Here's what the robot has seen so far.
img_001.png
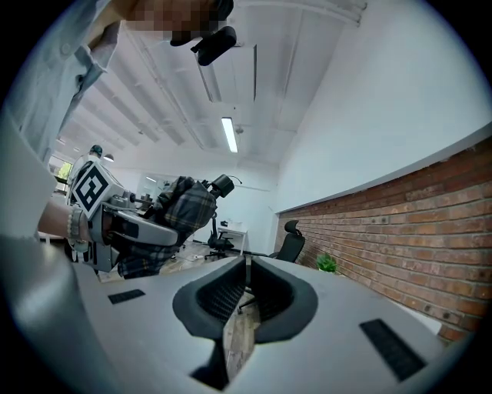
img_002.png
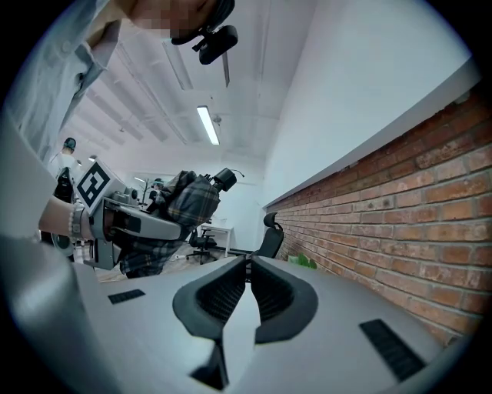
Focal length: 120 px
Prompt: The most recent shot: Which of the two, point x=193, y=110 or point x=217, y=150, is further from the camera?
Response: point x=217, y=150

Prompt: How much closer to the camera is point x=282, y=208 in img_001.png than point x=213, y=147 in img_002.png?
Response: 1.10 metres

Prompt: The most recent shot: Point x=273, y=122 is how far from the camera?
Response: about 2.41 metres

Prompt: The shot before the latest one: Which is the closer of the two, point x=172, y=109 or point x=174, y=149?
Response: point x=172, y=109

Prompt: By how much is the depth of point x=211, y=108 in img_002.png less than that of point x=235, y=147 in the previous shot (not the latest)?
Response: 0.97 metres

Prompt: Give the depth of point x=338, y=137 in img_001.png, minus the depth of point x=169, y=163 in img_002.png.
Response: -3.15 metres

